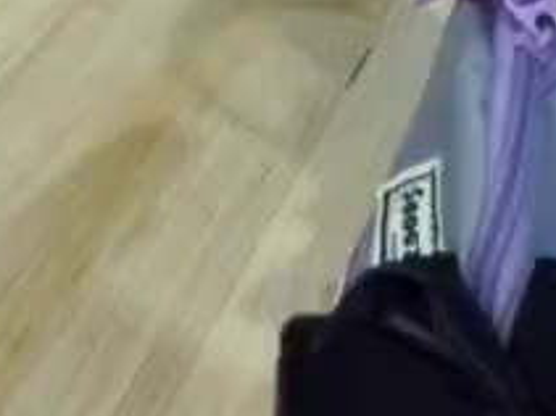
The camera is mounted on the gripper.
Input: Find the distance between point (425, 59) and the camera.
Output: 39.1 centimeters
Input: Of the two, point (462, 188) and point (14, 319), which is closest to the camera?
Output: Point (462, 188)
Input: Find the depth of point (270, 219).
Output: 33.1 centimeters
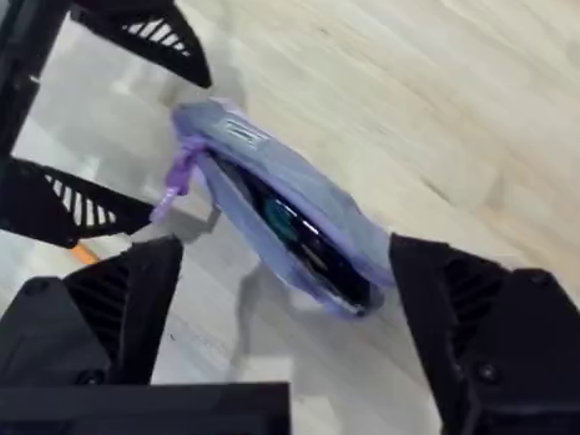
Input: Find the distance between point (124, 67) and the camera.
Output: 43.4 centimeters
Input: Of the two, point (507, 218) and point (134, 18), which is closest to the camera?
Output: Point (134, 18)
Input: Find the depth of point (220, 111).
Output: 36.0 centimeters
